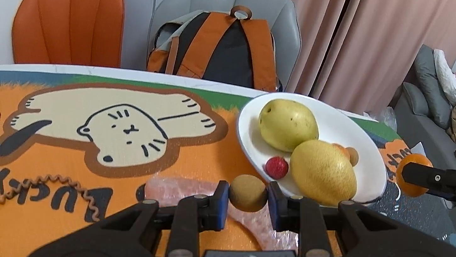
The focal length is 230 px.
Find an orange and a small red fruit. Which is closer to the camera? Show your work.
Orange: at (411, 190), depth ~ 16.8 cm
Small red fruit: at (277, 166), depth ~ 24.8 cm
Depths: 16.8 < 24.8
Answer: orange
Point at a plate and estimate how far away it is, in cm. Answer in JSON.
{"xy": [336, 127], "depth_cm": 34.4}
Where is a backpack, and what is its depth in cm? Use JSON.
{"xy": [217, 46], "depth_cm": 58.8}
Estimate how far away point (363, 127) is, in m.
0.424
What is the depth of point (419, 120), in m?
1.465
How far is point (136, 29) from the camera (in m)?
0.822
